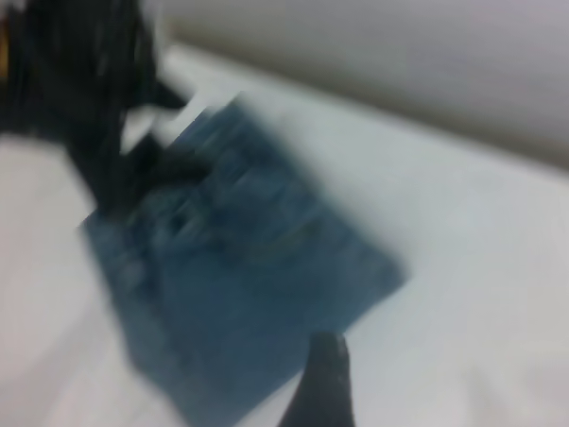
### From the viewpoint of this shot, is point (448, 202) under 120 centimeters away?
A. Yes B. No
A.

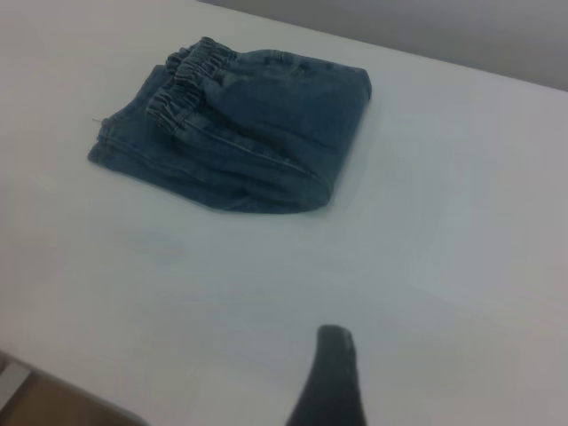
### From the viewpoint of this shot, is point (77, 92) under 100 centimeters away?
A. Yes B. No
A.

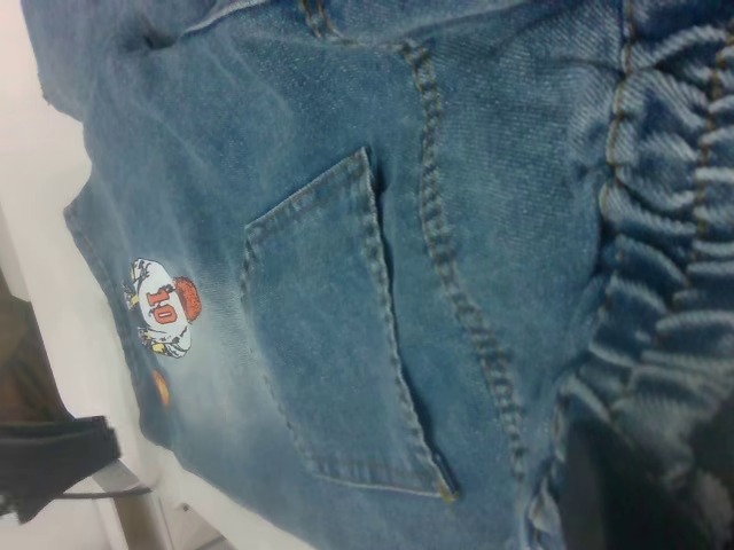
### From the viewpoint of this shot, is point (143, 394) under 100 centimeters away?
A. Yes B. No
A.

